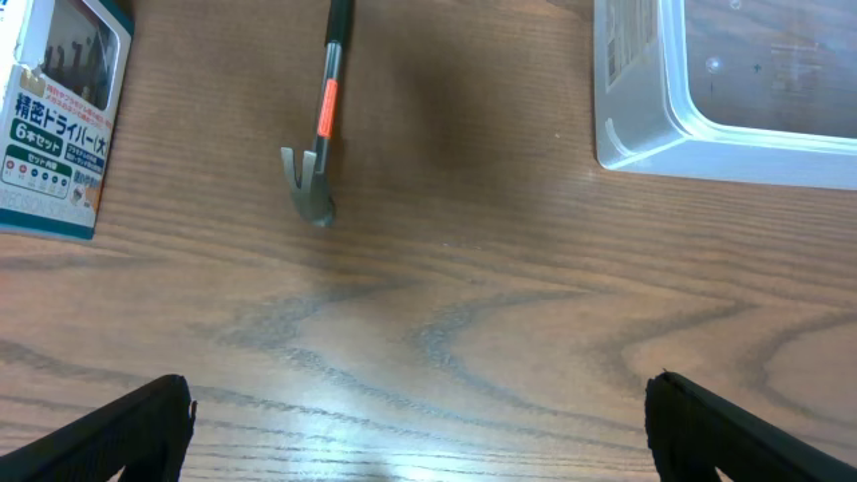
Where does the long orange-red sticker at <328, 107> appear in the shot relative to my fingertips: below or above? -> above
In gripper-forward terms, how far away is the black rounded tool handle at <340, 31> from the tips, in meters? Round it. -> 0.21 meters
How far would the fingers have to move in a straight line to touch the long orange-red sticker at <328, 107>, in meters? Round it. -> 0.19 meters
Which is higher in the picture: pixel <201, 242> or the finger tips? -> pixel <201, 242>
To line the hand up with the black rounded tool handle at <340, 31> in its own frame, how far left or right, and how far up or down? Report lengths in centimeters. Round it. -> 5 centimeters left, then 7 centimeters up
